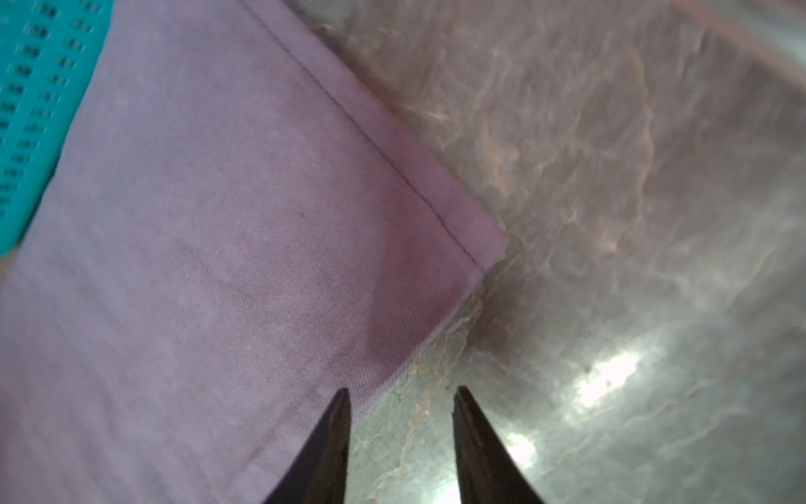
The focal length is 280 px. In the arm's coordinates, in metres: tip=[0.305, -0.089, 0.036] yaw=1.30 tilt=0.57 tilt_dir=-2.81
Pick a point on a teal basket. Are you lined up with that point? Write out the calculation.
Teal basket: at (63, 55)
Going straight down, the gripper lands at: (416, 373)
Offset right in the image ≈ -0.169 m
Offset up in the image ≈ 0.137 m
Image right, in the arm's axes = (cos(yaw), sin(yaw)) = (cos(1.30), sin(1.30)) = (0.267, 0.964)
Image up, in the arm's axes = (-sin(yaw), cos(yaw)) = (-0.964, 0.267)
Move = offset right · image right + offset up · image up = -0.169 · (0.267, 0.964) + 0.137 · (-0.964, 0.267) = (-0.177, -0.126) m
New position = tip + move = (0.305, -0.089) + (-0.177, -0.126) = (0.128, -0.215) m
Length of the move = √((-0.177)² + (-0.126)²) = 0.217 m
Lined up (within 0.02 m)? 0.217 ≥ 0.02, so no
